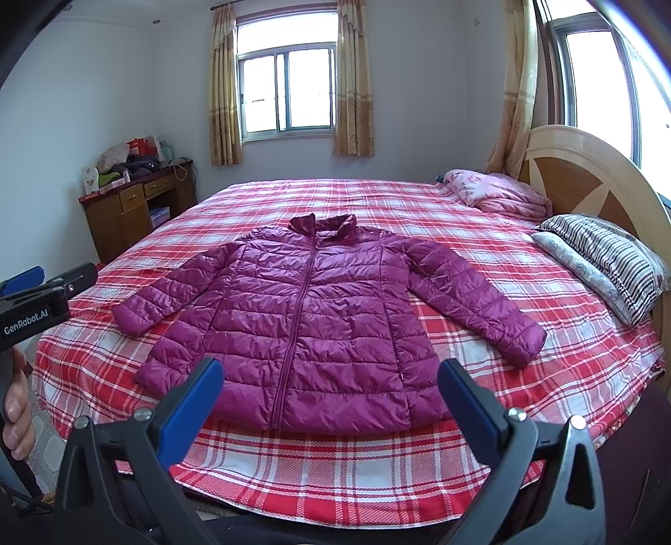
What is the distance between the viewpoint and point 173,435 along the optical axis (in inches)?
2.57

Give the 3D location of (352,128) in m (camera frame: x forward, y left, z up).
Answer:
(1.963, -0.237, 1.412)

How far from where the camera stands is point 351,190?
1.261 meters

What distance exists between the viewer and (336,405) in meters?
0.290

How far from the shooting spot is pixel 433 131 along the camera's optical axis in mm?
1959

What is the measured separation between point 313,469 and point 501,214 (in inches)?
48.56

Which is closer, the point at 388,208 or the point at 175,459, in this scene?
the point at 175,459

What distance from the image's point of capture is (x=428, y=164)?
2136 millimetres

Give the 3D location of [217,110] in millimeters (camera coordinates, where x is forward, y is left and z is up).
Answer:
(1929, 1068, 1747)

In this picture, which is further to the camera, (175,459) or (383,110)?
(383,110)

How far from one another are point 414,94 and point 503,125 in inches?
42.70

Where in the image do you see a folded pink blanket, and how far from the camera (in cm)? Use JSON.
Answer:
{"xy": [499, 193], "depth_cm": 97.6}

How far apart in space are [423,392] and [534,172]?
61.30 inches

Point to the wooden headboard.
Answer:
(587,176)

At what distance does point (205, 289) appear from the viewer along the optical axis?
0.505 metres

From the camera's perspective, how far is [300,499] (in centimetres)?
20.7

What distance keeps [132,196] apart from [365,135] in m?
2.061

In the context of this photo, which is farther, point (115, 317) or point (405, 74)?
point (405, 74)

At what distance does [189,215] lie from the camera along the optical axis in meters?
1.043
